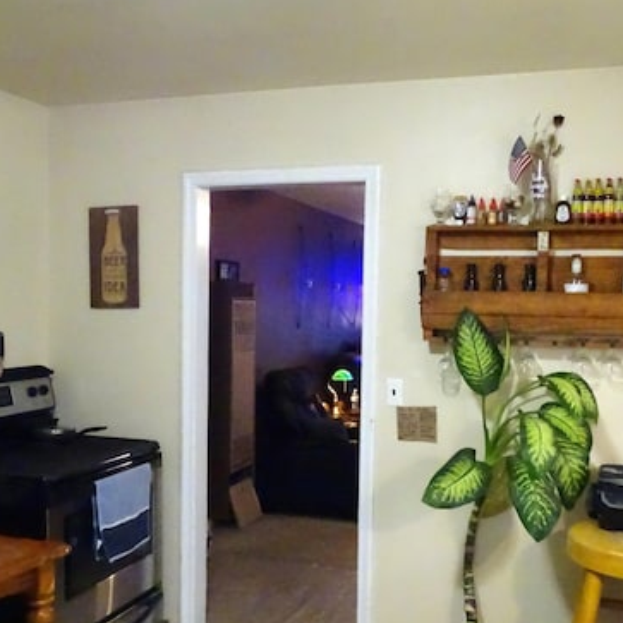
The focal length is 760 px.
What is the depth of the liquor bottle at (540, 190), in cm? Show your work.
Opposite edges: (540, 158), (540, 222)
True size ~ 22.6 cm
Size in pixels = 222 - 158 = 64 px
Distance = focal length * true size / size in pixels = 760 * 22.6 / 64 = 268.4 cm
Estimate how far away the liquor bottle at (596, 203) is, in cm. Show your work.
Opposite edges: (596, 178), (595, 223)
True size ~ 15.3 cm
Size in pixels = sqrt((596 - 595)**2 + (223 - 178)**2) = 45 px
Distance = focal length * true size / size in pixels = 760 * 15.3 / 45 = 258.4 cm
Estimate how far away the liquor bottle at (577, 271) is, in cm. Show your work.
Opposite edges: (576, 254), (576, 294)
True size ~ 13.9 cm
Size in pixels = 294 - 254 = 40 px
Distance = focal length * true size / size in pixels = 760 * 13.9 / 40 = 264.1 cm
